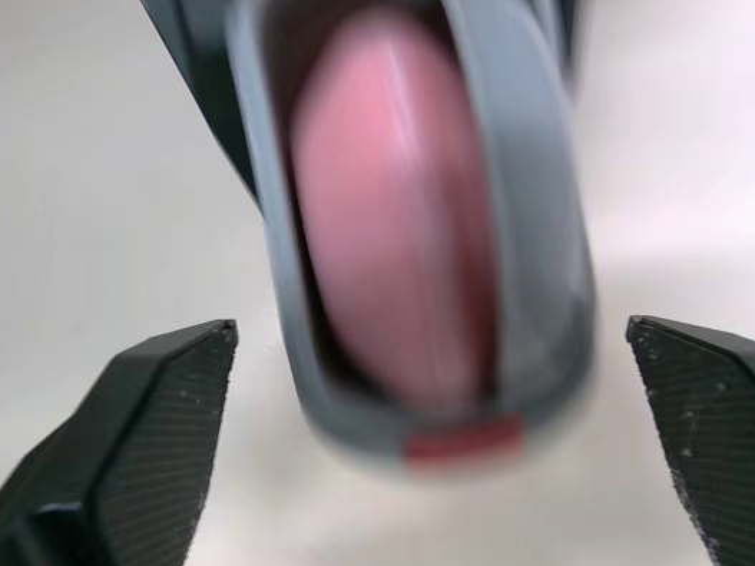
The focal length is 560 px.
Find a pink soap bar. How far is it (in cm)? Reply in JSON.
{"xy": [386, 142], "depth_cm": 8.0}
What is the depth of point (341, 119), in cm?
8.4
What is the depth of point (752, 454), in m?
0.069
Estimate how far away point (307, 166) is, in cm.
8.7
